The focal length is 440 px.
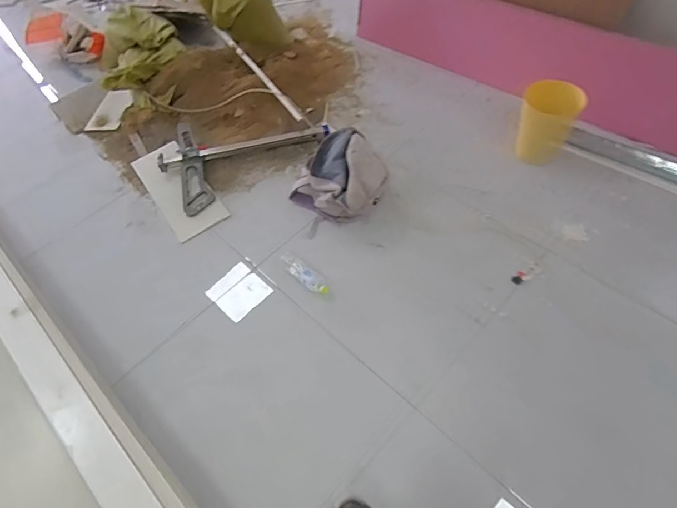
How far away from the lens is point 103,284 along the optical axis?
152.3cm

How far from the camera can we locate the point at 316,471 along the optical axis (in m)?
1.28

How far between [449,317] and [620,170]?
85.7 cm

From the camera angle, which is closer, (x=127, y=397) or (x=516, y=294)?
(x=127, y=397)

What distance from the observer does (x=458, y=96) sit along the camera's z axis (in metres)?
1.79

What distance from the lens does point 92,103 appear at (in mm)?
2018

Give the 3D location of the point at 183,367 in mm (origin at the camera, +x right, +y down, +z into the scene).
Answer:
(-491, 358, 1386)

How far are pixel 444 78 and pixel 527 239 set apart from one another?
2.548 ft

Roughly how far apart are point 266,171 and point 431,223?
705mm

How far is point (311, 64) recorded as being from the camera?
1.95 m

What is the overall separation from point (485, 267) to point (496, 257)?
0.180 ft

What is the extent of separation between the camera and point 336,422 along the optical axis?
4.401 feet

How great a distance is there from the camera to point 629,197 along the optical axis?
1.61 m

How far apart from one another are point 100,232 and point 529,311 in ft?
5.06

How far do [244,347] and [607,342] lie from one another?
3.826 ft

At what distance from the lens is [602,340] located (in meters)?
1.39

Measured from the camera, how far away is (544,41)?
6.267 ft

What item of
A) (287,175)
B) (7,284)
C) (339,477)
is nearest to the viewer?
(339,477)

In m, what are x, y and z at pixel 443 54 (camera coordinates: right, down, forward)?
(0.501, -0.950, 2.080)

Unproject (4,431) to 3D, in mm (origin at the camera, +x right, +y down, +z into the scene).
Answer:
(-1037, 551, 1357)

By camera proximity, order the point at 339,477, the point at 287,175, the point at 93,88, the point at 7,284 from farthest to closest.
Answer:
1. the point at 93,88
2. the point at 287,175
3. the point at 7,284
4. the point at 339,477

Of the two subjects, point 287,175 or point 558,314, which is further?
point 287,175
